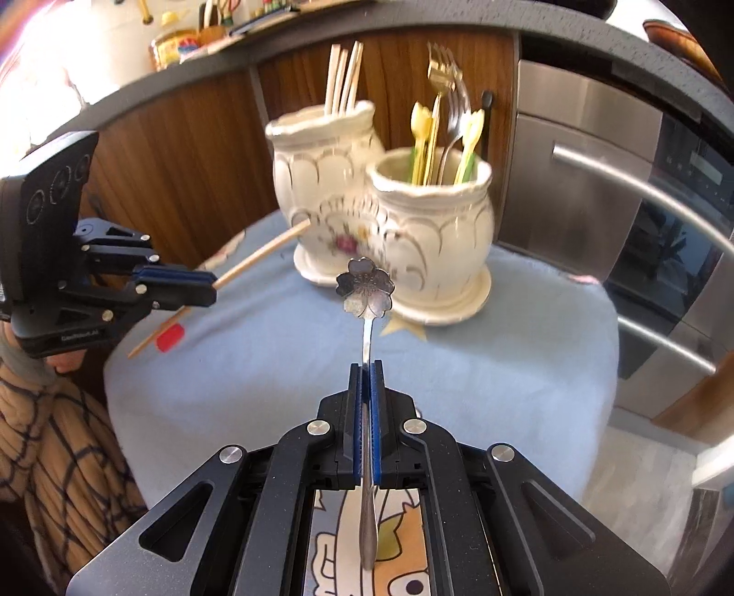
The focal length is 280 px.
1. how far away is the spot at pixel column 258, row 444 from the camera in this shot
16.8 centimetres.
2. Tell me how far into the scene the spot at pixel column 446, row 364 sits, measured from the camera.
19.8 centimetres.
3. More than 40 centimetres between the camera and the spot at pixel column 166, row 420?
No.
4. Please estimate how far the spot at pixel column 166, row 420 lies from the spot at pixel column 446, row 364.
23.5 centimetres.
